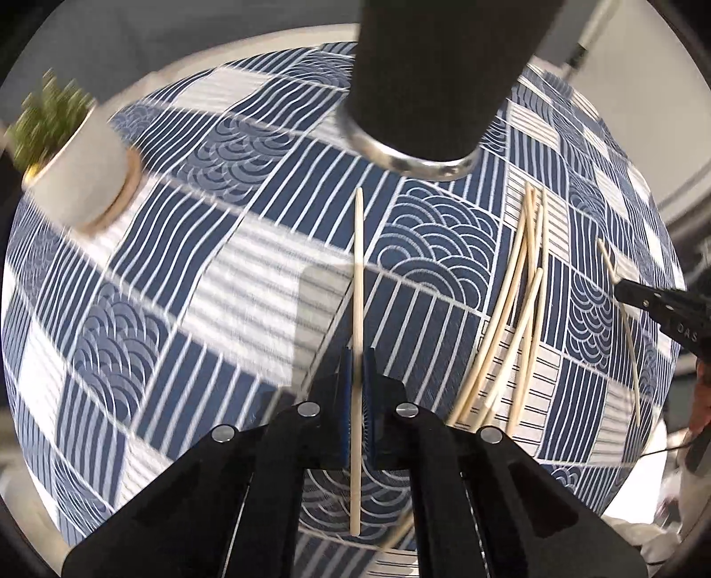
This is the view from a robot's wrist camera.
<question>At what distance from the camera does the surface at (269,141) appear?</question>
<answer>163 mm</answer>
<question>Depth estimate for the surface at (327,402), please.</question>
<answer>84 mm</answer>
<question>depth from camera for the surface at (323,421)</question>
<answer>76 mm</answer>
